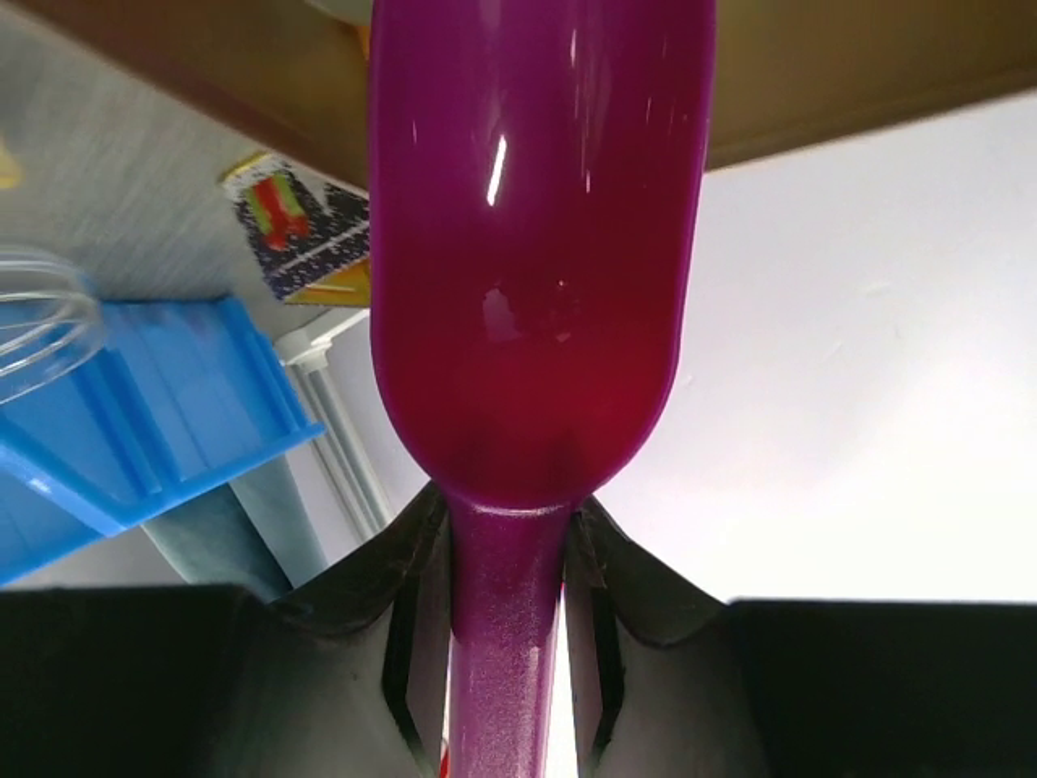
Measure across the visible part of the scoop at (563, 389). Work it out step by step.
True span ≈ 4.9 cm
Edge pixels: (379, 389), (668, 389)
Span in pixels = 668 - 379 = 289 px
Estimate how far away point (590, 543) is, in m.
0.09
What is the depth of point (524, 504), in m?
0.11
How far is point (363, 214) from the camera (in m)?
0.24
